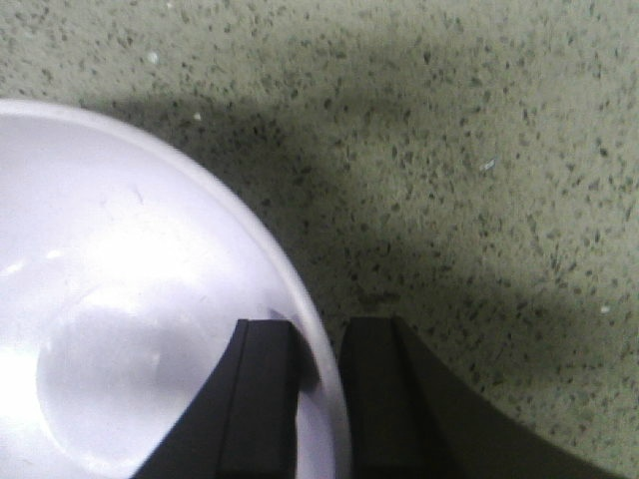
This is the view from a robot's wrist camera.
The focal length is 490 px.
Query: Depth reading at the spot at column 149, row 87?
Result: The camera is 15.2 centimeters from the spot at column 149, row 87.
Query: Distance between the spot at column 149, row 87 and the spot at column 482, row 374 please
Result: Just about 13.6 centimeters.
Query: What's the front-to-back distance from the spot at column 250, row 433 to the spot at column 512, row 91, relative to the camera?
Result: 7.8 centimeters more distance.
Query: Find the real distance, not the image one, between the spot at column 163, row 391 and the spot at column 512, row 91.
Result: Somewhere around 14.3 centimeters.
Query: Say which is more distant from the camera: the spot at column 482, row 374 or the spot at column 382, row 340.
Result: The spot at column 482, row 374 sits farther back.
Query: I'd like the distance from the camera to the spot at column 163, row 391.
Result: The depth is 15.5 centimeters.
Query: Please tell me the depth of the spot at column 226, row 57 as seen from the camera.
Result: 15.2 centimeters or so.
